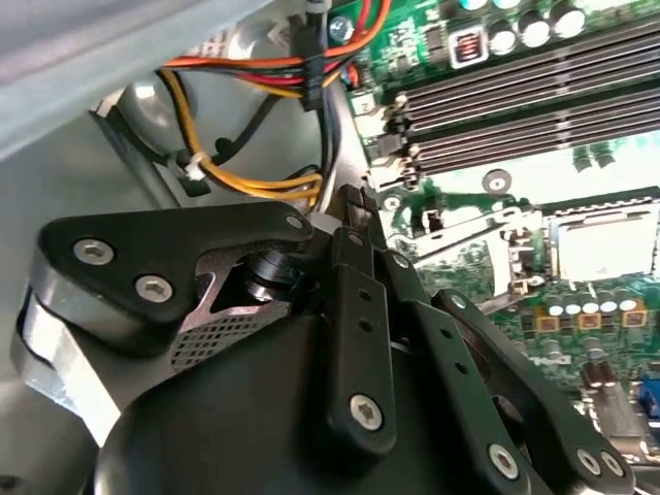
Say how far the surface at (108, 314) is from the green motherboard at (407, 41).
Somewhere around 4.9 in.
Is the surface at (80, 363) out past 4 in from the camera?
No.
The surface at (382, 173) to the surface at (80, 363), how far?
About 4.4 in apart.
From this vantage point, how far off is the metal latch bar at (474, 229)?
Somewhere near 6.9 in.
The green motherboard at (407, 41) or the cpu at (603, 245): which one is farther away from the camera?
The cpu is the farther one.
